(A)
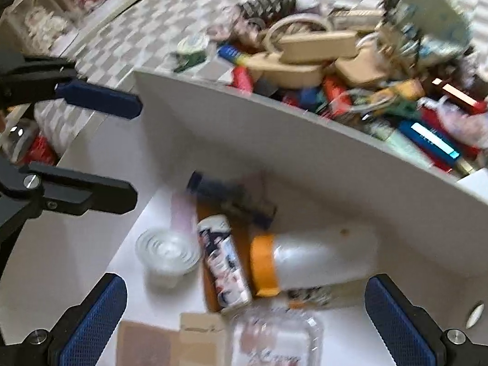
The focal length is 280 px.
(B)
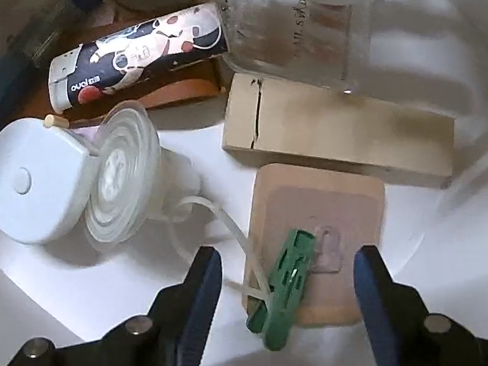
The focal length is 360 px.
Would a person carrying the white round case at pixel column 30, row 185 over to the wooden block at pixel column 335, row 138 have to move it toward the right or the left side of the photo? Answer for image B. Right
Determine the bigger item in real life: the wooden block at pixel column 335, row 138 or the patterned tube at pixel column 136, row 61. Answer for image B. The wooden block
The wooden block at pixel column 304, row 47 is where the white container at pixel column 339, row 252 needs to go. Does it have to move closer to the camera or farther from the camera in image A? Farther
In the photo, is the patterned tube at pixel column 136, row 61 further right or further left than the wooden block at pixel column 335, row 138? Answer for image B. Left
